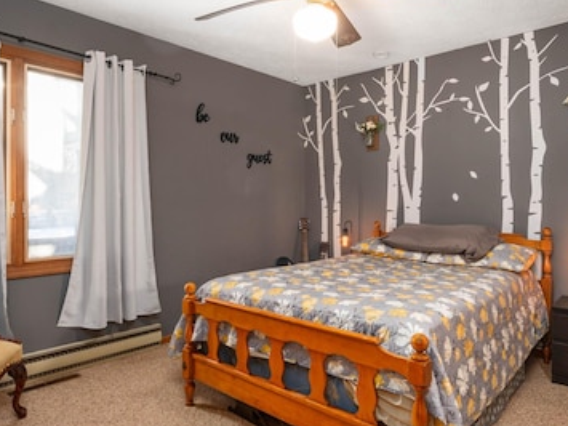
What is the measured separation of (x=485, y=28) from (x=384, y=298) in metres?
2.47

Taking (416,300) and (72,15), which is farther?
(72,15)

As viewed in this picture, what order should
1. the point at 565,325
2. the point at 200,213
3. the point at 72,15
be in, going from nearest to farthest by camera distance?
the point at 565,325
the point at 72,15
the point at 200,213

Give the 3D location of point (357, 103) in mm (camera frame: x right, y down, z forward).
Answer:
(814, -1190, 4563)

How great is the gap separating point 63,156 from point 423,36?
3.01 metres

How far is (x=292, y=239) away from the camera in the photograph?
5038mm

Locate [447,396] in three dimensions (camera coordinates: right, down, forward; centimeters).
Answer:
(65, 72, 168)

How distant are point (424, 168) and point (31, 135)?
3284 millimetres

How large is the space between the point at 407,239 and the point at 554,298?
1.21 meters

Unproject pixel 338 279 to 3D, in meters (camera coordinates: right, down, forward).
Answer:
(0.37, 0.43, 2.78)

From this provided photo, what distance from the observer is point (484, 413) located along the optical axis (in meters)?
2.25

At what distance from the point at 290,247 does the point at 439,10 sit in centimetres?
295

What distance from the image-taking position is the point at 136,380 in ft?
10.1

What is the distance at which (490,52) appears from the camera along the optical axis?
3.56 m

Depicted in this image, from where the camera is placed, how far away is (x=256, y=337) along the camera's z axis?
2.36 metres

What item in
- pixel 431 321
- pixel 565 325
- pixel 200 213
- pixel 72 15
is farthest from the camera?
pixel 200 213

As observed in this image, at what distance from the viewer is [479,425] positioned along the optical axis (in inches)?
85.4

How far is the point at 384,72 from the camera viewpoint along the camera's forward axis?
14.1 feet

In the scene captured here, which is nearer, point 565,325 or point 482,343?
point 482,343

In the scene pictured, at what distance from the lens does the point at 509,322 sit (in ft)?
8.28

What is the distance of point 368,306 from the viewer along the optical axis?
203 cm

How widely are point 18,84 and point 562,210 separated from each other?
4.13 metres

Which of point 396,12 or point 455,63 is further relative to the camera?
point 455,63
